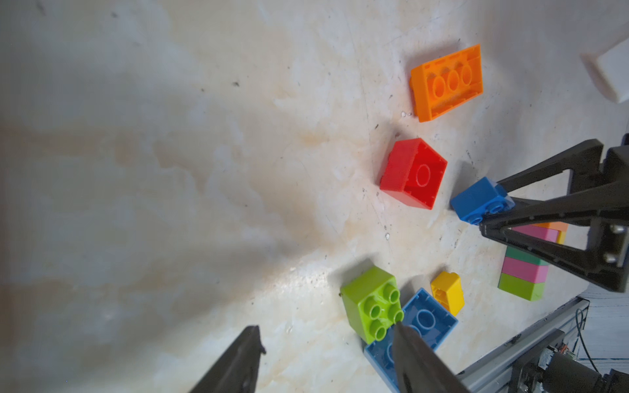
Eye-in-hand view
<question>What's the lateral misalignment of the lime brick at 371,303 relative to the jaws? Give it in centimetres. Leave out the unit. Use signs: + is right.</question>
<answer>+2.9</answer>
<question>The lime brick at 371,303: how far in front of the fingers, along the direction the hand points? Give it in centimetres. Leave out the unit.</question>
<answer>3.1</answer>
